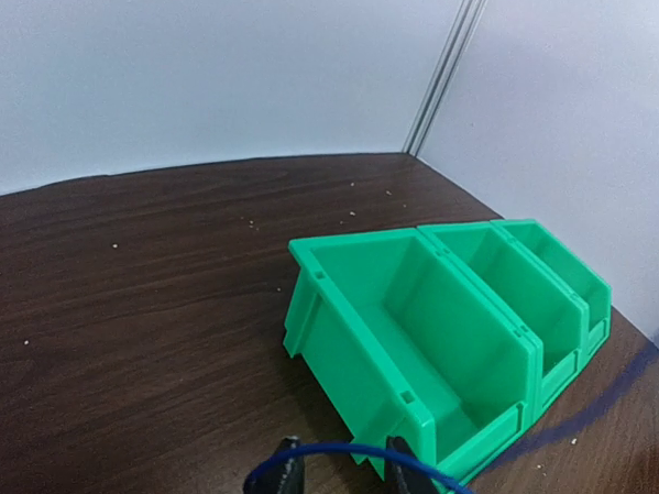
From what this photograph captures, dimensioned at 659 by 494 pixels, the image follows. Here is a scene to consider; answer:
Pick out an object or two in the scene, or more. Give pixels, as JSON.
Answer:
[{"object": "blue cable", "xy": [341, 450]}]

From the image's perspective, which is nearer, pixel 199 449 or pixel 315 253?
pixel 199 449

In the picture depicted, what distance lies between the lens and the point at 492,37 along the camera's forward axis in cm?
62.2

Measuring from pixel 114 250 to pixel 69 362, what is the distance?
12.1cm

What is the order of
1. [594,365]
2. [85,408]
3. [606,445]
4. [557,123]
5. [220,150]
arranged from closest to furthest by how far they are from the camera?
1. [85,408]
2. [606,445]
3. [594,365]
4. [220,150]
5. [557,123]

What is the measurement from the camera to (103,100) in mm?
349

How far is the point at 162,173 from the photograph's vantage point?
1.361ft

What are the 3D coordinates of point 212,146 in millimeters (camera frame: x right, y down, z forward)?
(-165, -142, 493)

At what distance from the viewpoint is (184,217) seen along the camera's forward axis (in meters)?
0.358

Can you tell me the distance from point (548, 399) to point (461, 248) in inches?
6.70

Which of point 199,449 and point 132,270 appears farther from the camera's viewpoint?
point 132,270

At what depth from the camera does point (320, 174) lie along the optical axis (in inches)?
21.03

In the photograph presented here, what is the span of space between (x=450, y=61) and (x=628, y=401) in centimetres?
69.7

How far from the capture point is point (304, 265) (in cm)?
22.4

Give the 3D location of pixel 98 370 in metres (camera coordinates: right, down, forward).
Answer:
(-0.151, 0.079, 0.200)

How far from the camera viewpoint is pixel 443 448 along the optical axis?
22.5 cm

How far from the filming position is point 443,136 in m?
0.760
